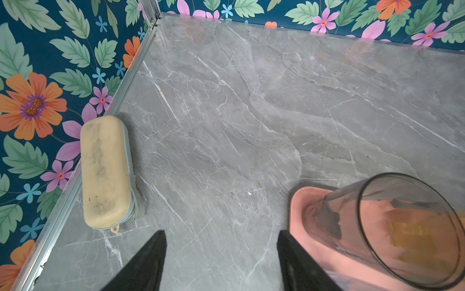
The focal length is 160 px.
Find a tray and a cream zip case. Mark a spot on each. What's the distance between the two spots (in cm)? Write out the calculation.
Tray: pixel (297, 214), depth ≈ 26.6 cm
Cream zip case: pixel (104, 171), depth ≈ 25.6 cm
Offset across the image ≈ 31.5 cm
Depth offset = 26.6 − 25.6 = 1.0 cm
Distance = √(offset across the image² + depth offset²) = √(31.5² + 1.0²) = 31.5 cm
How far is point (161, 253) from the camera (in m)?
0.087
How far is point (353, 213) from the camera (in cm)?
14.3
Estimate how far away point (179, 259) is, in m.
0.253
